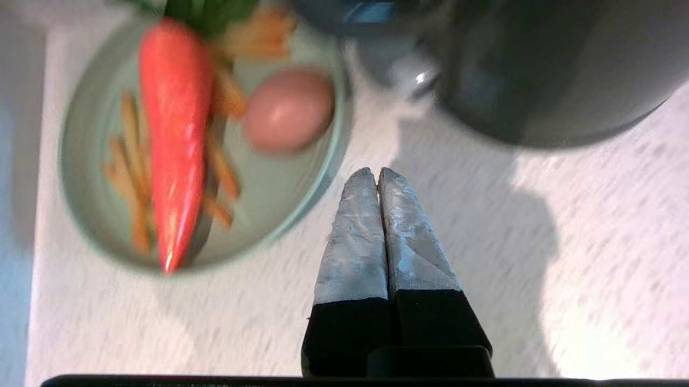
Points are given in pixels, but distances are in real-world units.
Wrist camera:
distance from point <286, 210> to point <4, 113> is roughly 243 mm
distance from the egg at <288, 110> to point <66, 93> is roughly 229 mm
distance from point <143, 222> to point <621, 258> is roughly 276 mm
